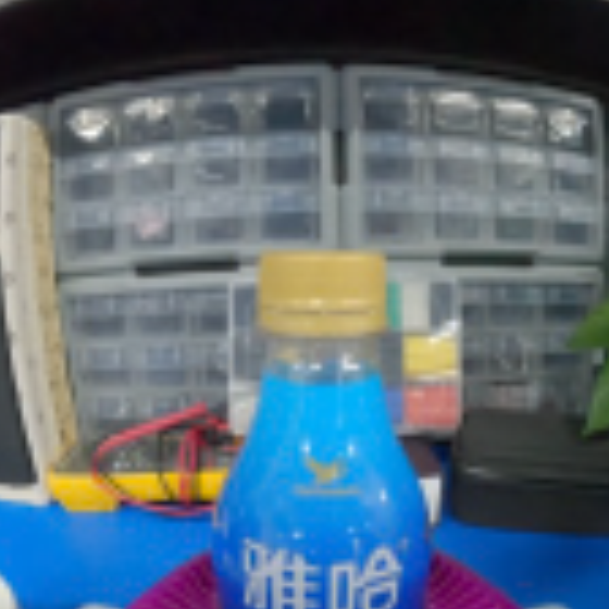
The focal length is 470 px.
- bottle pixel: (323, 513)
